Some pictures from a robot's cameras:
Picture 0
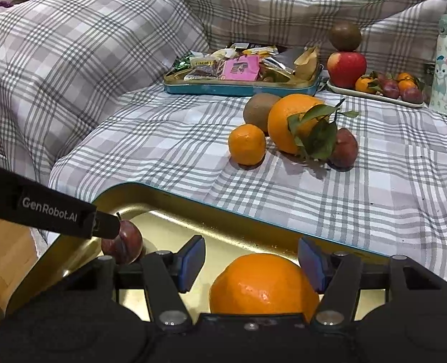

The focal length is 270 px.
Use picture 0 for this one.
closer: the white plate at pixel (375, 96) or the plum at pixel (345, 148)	The plum.
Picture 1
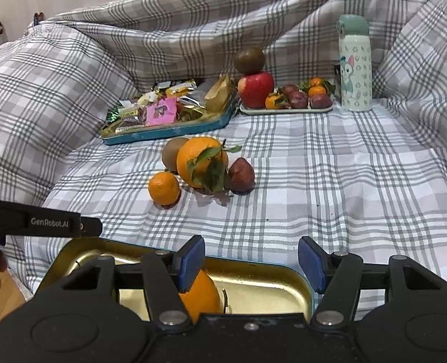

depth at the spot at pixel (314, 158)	36 centimetres.
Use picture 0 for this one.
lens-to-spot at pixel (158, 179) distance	30 centimetres.
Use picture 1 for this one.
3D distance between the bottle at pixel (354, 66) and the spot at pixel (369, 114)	10 centimetres.
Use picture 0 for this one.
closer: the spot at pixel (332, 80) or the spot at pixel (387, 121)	The spot at pixel (387, 121).
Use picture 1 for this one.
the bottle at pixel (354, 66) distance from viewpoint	42 centimetres.
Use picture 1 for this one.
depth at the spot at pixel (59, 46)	55 centimetres.
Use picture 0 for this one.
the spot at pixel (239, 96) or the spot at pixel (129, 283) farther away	The spot at pixel (239, 96).
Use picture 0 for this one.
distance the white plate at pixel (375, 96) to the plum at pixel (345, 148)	22 centimetres.
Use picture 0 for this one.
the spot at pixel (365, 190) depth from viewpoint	24 centimetres.
